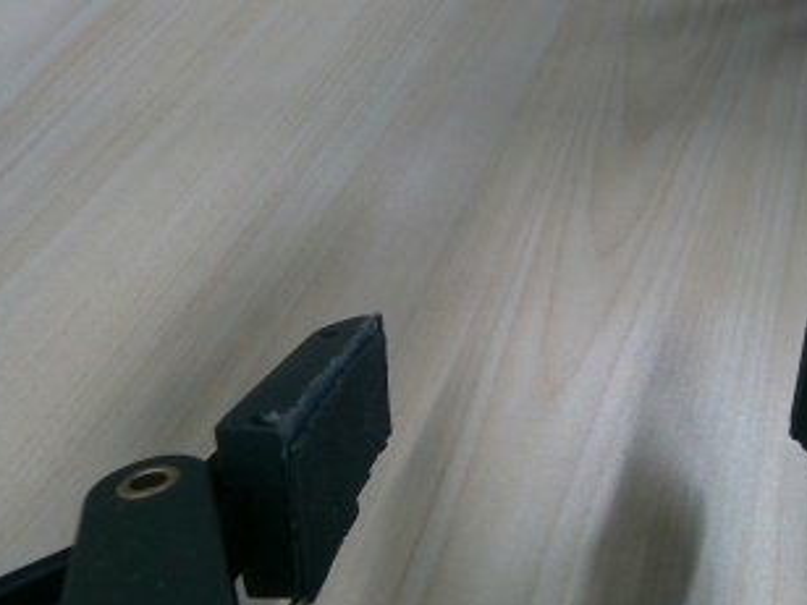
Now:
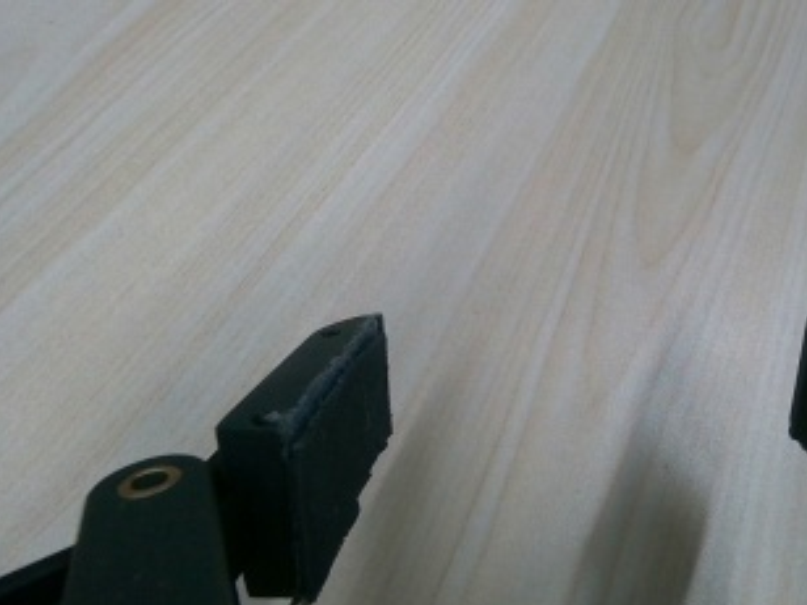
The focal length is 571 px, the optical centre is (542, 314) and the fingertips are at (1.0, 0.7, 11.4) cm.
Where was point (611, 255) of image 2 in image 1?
[567, 247]
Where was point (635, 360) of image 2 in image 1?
[591, 350]
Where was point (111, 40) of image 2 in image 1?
[57, 56]
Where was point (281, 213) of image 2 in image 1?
[235, 222]
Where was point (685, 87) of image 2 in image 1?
[638, 75]
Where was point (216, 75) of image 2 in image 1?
[165, 86]
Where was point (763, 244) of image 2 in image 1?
[719, 228]
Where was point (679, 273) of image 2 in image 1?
[635, 261]
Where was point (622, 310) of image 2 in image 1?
[578, 301]
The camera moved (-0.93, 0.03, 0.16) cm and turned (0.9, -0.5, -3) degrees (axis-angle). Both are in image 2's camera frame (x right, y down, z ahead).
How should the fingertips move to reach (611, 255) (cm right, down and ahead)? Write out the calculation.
In image 1: (567, 247)
Lens distortion: small
With the camera's turn undone = (567, 247) rotated by (-0.9, 0.5, 3) degrees = (575, 258)
Parallax in x = 575 - 611 = -36 px
Pixels from centre = 575 - 542 = 33 px
Depth = (focal length * move right - pixels from centre * move ahead) / parallax = (571 * (-0.93) - 33 * 0.16) / (-36) = (-531.03 - 5.28) / (-36) = -536.31 / (-36) = 14.9 cm
Right of the camera = (x - centre x) * depth / focal length = (611 - 542) * 14.9 / 571 = 1.8 cm
Down from the camera = (y - centre y) * depth / focal length = (255 - 314) * 14.9 / 571 = -1.5 cm
Offset = (right, down, depth) - fingertips = (1.8, -1.5, 14.9) - (1.0, 0.7, 11.4) = (0.8, -2.2, 3.5) cm
Would closing now pinch that exact spot? no
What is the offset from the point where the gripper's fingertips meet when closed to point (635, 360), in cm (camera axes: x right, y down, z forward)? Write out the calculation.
In image 1: (591, 350)
Lens distortion: small
With the camera's turn undone = (591, 350) rotated by (-0.9, 0.5, 3) degrees = (594, 362)
Parallax in x = 594 - 635 = -41 px
Pixels from centre = 594 - 542 = 52 px
Depth = (focal length * move right - pixels from centre * move ahead) / parallax = (571 * (-0.93) - 52 * 0.16) / (-41) = (-531.03 - 8.32) / (-41) = -539.35 / (-41) = 13.2 cm
Right of the camera = (x - centre x) * depth / focal length = (635 - 542) * 13.2 / 571 = 2.1 cm
Down from the camera = (y - centre y) * depth / focal length = (360 - 314) * 13.2 / 571 = 1.1 cm
Offset = (right, down, depth) - fingertips = (2.1, 1.1, 13.2) - (1.0, 0.7, 11.4) = (1.1, 0.4, 1.8) cm
Would closing now pinch that exact spot? no
